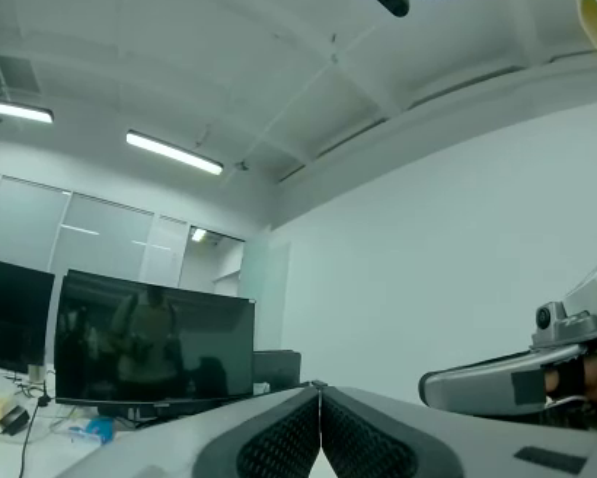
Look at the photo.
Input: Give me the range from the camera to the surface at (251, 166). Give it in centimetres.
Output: About 371.8 centimetres from the camera.
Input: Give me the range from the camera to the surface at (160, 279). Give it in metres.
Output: The camera is 2.553 metres from the surface at (160, 279).
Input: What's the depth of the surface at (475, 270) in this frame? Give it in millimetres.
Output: Roughly 1144 millimetres from the viewpoint.
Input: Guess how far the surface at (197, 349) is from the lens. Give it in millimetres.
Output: It's about 599 millimetres away.
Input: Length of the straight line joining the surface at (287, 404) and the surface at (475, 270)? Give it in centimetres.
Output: Approximately 155.4 centimetres.
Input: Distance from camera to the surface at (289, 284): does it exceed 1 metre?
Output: yes
